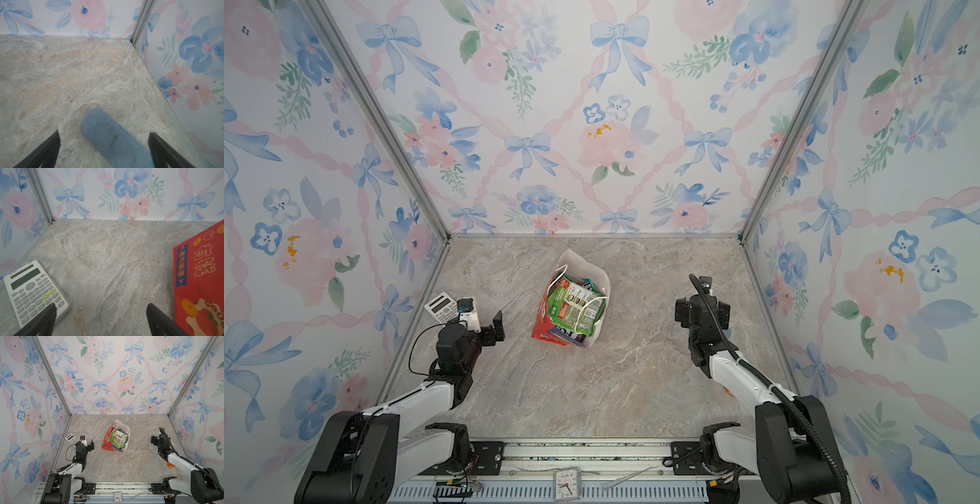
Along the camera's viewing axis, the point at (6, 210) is 26.6 cm out.
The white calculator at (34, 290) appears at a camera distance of 18.2 cm.
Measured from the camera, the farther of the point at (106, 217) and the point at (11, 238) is the point at (106, 217).
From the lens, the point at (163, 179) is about 41.2 cm away.
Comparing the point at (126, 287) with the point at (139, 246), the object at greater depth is the point at (139, 246).
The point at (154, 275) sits 25.4 cm from the camera.
